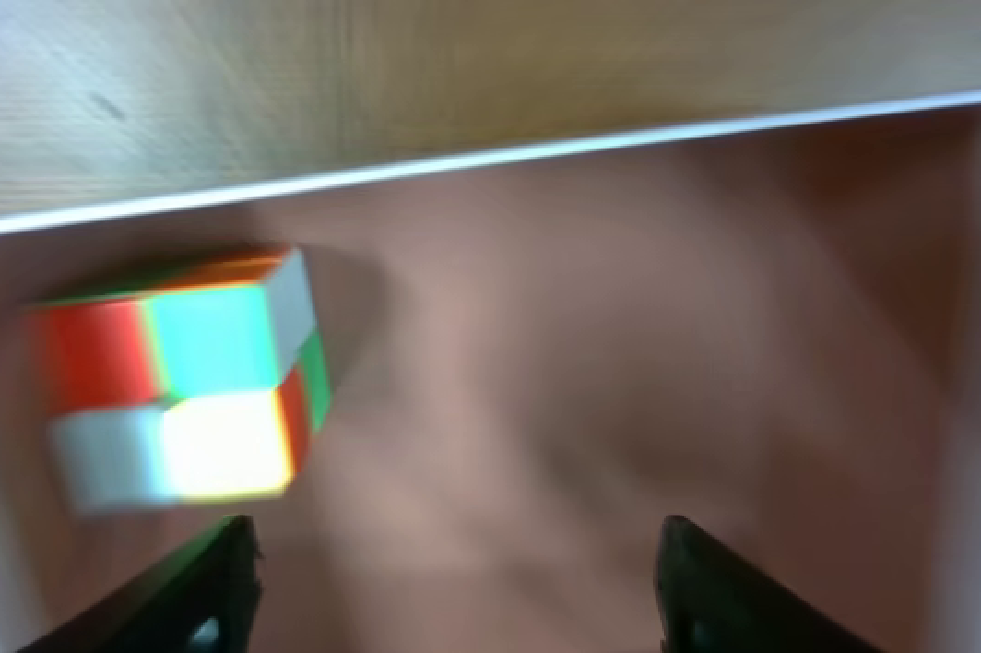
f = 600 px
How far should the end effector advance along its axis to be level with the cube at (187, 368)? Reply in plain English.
Projected onto the approach axis, the distance from the fingertips to the cube at (187, 368) comes to 4.3 cm.

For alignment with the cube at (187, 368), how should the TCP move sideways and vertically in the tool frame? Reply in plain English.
Relative to where the gripper currently aims, the cube at (187, 368) lies 5.9 cm left and 0.8 cm up.

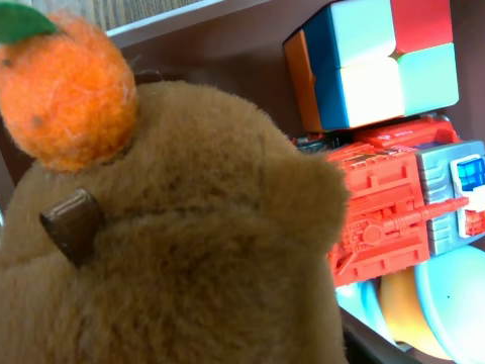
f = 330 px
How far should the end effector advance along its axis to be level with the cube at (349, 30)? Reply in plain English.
Projected onto the approach axis, the distance from the fingertips to the cube at (349, 30) comes to 6.4 cm.

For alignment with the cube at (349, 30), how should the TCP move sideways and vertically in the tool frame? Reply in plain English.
Relative to where the gripper currently aims, the cube at (349, 30) lies 5.6 cm right and 7.2 cm up.

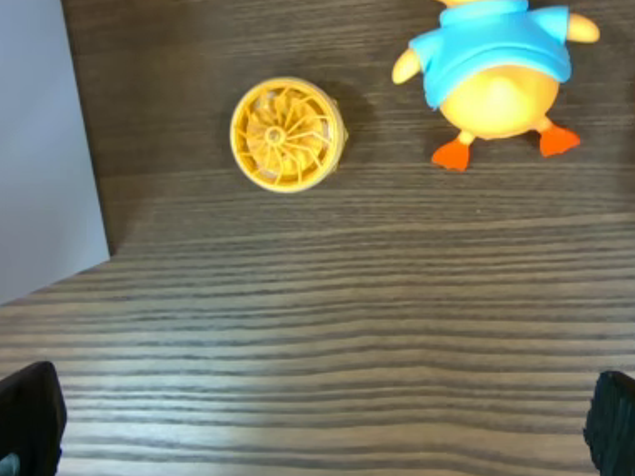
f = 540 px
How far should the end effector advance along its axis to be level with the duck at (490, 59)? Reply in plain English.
Projected onto the approach axis, the distance from the fingertips to the duck at (490, 59) comes to 12.7 cm.

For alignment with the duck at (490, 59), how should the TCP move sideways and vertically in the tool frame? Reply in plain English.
Relative to where the gripper currently aims, the duck at (490, 59) lies 5.6 cm right and 3.4 cm up.

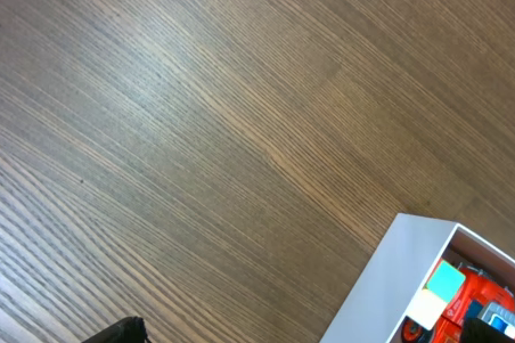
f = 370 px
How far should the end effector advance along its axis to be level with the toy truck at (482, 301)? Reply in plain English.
Projected onto the approach axis, the distance from the fingertips to the toy truck at (482, 301) comes to 15.7 cm.

